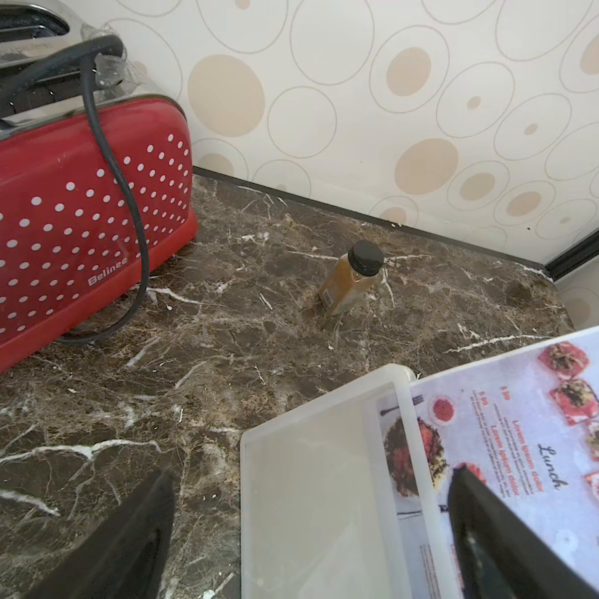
* **the small spice jar located at (355,275) separation from fingertips:** 325 mm
